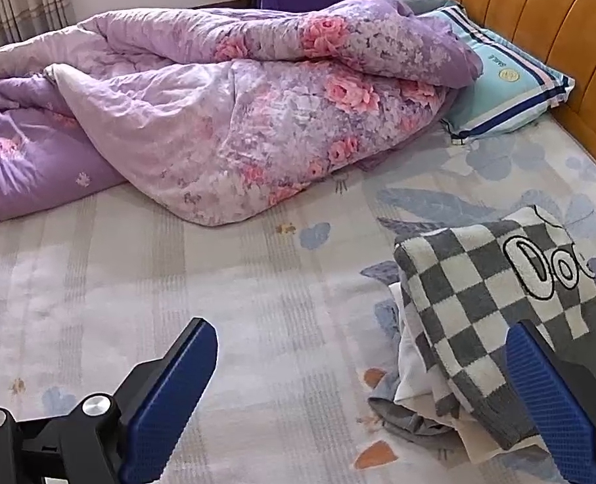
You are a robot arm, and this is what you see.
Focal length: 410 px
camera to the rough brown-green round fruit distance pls no rough brown-green round fruit in view
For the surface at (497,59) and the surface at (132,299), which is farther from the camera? the surface at (497,59)
